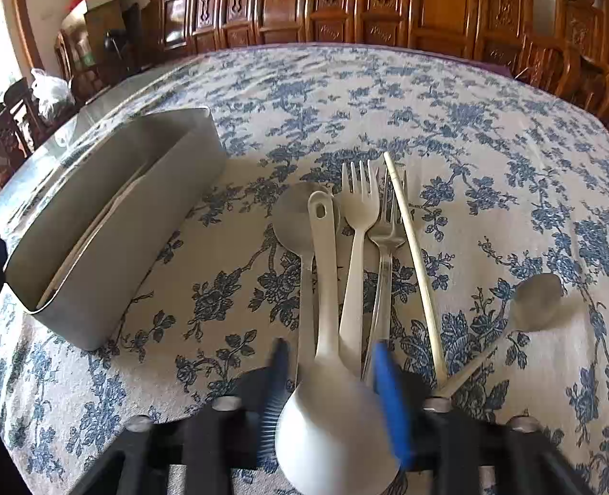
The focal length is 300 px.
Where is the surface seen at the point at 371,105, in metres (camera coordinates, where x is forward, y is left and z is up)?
(0.309, -0.073, 0.167)

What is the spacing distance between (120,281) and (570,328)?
28.5 centimetres

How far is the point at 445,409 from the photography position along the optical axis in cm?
6.7

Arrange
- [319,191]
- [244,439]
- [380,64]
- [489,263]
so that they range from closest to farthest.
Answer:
[244,439] < [489,263] < [319,191] < [380,64]

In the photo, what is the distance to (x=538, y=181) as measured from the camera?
0.207 metres

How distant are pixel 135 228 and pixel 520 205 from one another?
0.282 meters

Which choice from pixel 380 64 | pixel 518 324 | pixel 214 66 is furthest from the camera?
pixel 214 66

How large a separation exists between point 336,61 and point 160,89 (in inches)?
14.05

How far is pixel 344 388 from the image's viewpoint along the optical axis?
10.4 centimetres

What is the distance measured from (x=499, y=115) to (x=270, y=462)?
16.63 inches

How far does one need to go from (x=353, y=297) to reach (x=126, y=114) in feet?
1.810

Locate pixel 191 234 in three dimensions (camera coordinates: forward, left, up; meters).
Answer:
(0.205, 0.082, 0.011)

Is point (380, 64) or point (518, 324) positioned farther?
point (380, 64)

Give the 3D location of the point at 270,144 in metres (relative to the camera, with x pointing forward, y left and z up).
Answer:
(0.268, 0.034, 0.098)

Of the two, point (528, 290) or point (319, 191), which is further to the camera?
point (319, 191)

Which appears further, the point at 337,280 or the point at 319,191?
the point at 319,191

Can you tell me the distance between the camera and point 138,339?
15.5 cm

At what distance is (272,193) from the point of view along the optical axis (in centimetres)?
22.1

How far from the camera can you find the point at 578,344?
112 mm

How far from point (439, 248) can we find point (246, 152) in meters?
0.190

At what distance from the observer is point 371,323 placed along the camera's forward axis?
0.143 metres

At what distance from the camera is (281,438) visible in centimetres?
9.7

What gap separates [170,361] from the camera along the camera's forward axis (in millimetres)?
144
